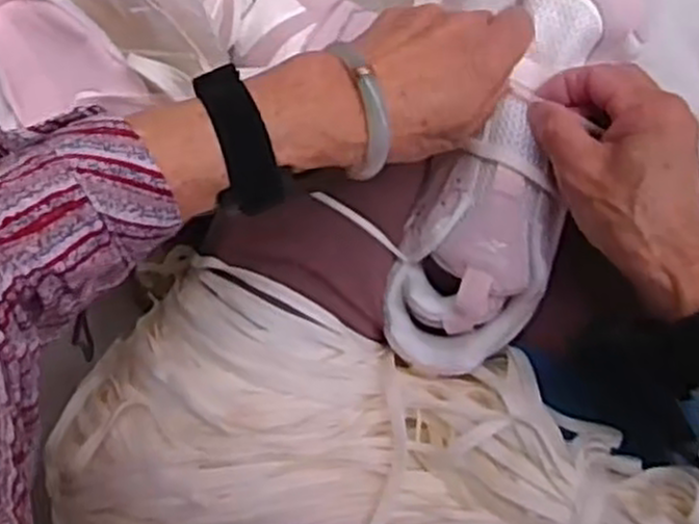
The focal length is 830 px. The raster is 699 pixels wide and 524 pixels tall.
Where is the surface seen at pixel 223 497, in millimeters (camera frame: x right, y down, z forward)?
(-71, 128, 462)

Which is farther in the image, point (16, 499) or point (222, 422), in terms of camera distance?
point (222, 422)

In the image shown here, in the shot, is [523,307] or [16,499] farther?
[523,307]

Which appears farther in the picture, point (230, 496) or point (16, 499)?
point (230, 496)

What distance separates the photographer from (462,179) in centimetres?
47.0

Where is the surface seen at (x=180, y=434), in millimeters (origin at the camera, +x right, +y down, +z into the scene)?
(-97, 97, 472)

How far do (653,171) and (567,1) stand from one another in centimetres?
11.3

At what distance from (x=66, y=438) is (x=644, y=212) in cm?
36.6

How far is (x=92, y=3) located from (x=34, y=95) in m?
0.07

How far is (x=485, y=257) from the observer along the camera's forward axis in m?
0.47

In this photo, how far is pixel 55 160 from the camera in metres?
0.34

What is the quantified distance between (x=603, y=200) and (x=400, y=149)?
0.10 m

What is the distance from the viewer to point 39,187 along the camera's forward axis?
32.8 centimetres

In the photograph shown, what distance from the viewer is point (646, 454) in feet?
1.58

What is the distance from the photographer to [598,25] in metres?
0.46

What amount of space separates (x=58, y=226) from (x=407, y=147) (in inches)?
6.48

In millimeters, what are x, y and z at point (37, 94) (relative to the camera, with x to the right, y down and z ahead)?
(-198, -106, 498)

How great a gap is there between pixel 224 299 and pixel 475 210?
0.15 metres

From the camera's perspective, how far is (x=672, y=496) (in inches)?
18.25

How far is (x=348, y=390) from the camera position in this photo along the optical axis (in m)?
0.50

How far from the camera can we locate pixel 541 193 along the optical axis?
1.510 ft
